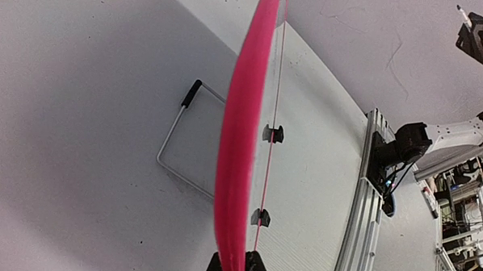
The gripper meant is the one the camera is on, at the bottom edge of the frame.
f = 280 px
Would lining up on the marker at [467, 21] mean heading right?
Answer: Yes.
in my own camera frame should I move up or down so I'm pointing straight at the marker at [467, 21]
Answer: Go up.
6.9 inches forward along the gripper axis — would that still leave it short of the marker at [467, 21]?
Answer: Yes.
